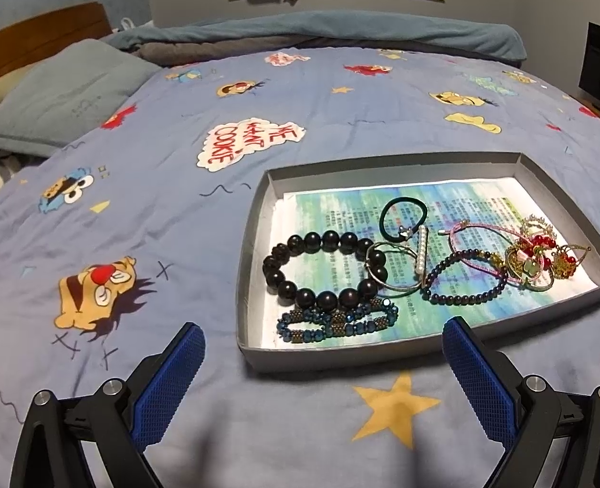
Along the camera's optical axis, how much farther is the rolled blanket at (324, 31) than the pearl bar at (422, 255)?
68.8 cm.
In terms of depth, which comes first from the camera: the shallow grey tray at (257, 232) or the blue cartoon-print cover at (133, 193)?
The shallow grey tray.
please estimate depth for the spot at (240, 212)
28.6 cm.
